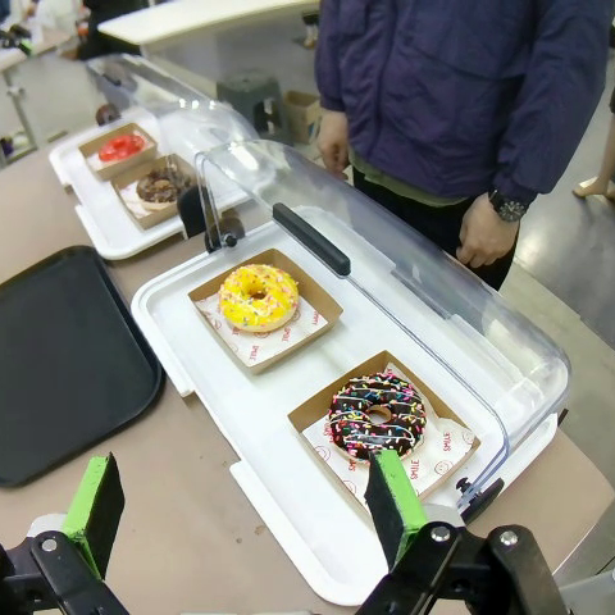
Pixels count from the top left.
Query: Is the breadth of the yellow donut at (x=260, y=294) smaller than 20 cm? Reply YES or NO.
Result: YES
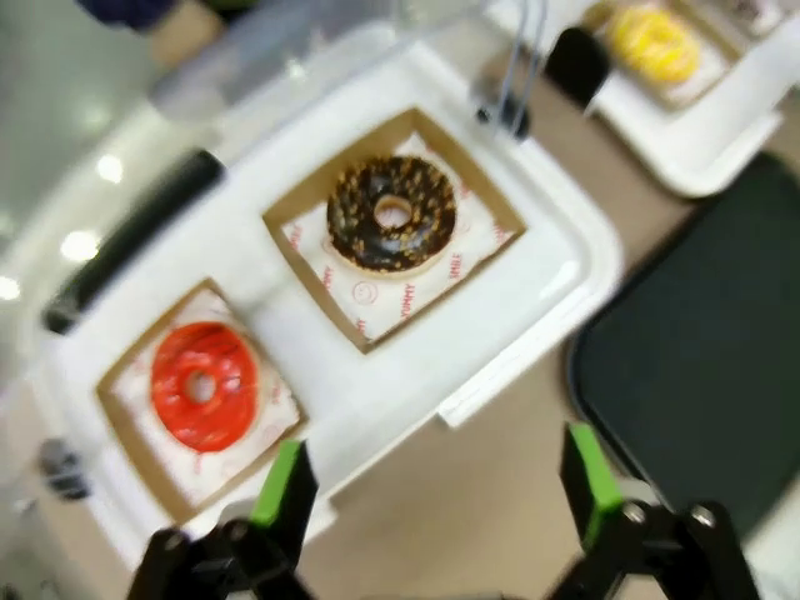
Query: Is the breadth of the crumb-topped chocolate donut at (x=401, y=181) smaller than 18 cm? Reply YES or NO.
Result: YES
